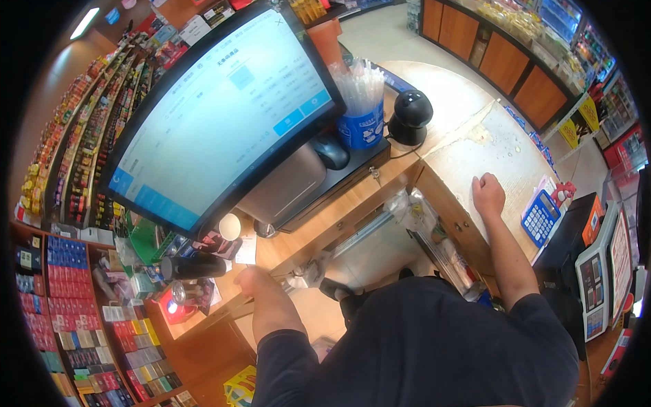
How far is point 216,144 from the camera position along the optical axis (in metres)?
0.26

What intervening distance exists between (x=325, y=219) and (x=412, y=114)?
1.136 feet

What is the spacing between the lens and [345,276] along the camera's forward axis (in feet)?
4.41

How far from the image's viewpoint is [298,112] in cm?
30.2

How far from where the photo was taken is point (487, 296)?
0.69 m

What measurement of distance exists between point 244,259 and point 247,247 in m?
0.04

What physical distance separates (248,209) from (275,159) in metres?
0.15

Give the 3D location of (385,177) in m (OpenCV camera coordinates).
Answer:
(0.163, -0.071, 0.557)

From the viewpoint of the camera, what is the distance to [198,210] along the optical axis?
31.0 centimetres

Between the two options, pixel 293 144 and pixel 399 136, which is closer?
pixel 293 144

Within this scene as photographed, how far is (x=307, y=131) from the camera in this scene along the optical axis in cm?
33.8

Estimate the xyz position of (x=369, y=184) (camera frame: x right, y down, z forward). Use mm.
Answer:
(119, -54, 567)

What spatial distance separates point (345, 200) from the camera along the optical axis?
1.856ft

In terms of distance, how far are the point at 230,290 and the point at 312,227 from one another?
0.34 m

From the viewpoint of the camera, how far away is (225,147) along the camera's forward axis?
0.898 ft

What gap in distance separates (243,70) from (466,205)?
0.58 m

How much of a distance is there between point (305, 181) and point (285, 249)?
0.22 m

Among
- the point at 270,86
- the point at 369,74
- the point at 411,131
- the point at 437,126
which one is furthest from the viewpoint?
the point at 437,126

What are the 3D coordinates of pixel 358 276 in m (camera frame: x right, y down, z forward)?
(0.218, 0.487, 1.337)

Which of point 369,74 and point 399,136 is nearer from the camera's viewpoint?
point 369,74

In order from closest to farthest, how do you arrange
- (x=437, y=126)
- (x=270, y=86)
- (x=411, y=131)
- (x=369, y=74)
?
(x=270, y=86) → (x=369, y=74) → (x=411, y=131) → (x=437, y=126)

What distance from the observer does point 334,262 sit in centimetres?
134.9
